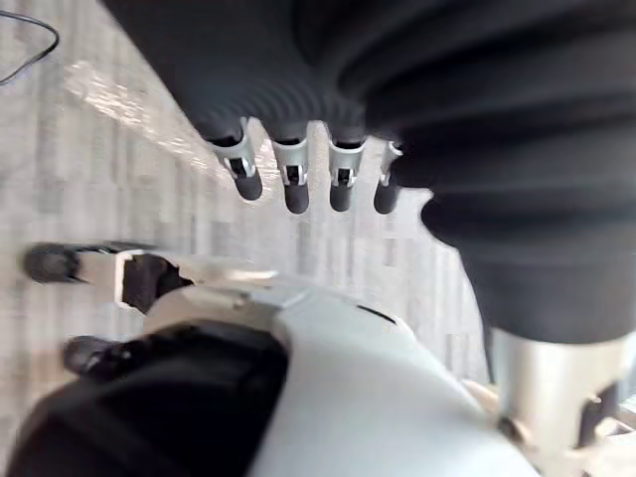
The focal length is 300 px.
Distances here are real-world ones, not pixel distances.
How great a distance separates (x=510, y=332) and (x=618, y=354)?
0.023 metres

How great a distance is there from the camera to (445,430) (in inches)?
3.20

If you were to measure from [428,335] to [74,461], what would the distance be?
835 mm

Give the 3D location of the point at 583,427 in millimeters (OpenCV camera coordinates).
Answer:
(63, 44, 74)

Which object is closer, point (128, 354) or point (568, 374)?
point (568, 374)

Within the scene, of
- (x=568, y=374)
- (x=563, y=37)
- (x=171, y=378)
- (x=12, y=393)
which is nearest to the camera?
(x=563, y=37)

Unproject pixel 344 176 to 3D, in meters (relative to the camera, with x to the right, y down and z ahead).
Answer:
(0.010, -0.040, 0.170)

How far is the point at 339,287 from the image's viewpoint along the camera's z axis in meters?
0.692

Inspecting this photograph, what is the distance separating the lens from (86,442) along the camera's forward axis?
0.081m

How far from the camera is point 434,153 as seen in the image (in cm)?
6.0

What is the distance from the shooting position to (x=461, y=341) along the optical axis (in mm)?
871

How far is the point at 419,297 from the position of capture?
0.797 metres

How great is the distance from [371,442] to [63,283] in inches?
22.67

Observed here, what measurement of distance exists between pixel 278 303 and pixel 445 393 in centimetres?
7.5

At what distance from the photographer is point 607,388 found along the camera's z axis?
0.070m

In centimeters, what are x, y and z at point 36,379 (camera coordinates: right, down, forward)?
(-44.7, 20.2, 45.9)

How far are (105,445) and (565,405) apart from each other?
117mm

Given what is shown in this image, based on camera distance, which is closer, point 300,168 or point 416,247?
point 300,168

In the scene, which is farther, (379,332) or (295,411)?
(379,332)

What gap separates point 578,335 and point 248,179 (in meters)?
0.133

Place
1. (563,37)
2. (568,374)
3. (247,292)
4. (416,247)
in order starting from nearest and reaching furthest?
(563,37)
(568,374)
(247,292)
(416,247)

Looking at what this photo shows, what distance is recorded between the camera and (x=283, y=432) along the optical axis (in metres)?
0.079

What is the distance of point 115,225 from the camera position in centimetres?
49.9
